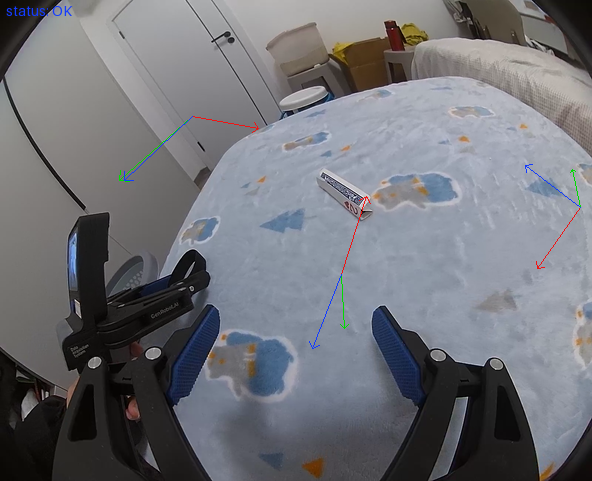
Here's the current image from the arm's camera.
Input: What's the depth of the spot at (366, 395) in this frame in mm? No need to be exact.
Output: 111 mm
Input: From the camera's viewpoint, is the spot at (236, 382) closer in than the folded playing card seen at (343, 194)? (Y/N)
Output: Y
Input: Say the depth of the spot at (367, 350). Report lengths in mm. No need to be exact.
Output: 130 mm
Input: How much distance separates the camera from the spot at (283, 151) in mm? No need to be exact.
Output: 374 mm
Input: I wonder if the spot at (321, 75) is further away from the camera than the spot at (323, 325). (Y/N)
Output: Y
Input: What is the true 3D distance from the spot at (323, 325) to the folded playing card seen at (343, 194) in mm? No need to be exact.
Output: 124 mm
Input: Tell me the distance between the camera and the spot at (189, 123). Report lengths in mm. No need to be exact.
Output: 1616 mm
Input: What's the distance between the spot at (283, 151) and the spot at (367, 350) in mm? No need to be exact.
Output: 346 mm
